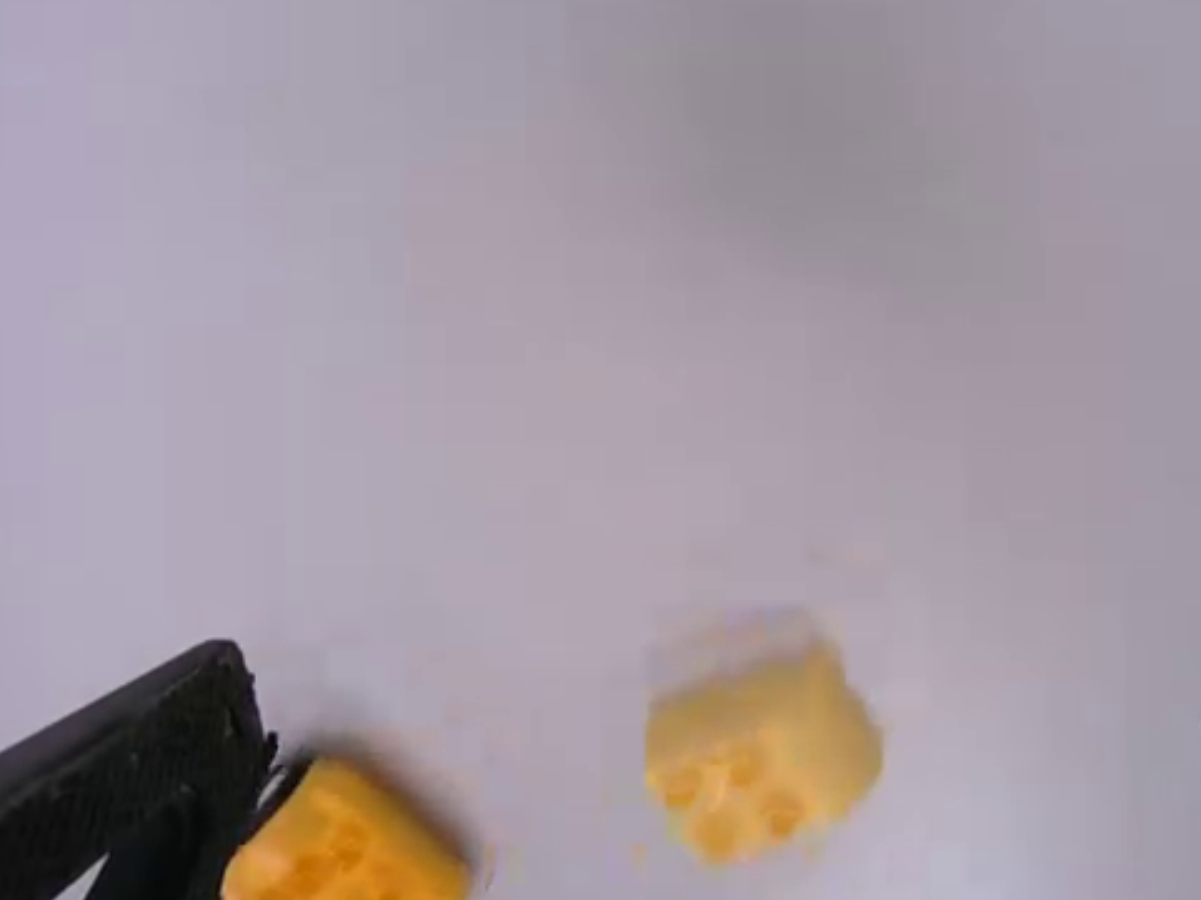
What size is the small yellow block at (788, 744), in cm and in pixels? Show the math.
True size ≈ 5.1 cm
Edge pixels: (656, 797), (867, 713)
Size in pixels = sqrt((867 - 656)^2 + (797 - 713)^2) = 227 px
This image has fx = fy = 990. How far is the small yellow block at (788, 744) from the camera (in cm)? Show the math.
Distance = focal length * true size / size in pixels = 990 * 5.1 / 227 = 22.2 cm
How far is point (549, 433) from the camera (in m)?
0.214
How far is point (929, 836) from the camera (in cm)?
24.0
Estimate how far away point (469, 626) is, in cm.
23.2
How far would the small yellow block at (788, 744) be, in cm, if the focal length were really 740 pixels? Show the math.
Distance = focal length * true size / size in pixels = 740 * 5.1 / 227 = 16.6 cm
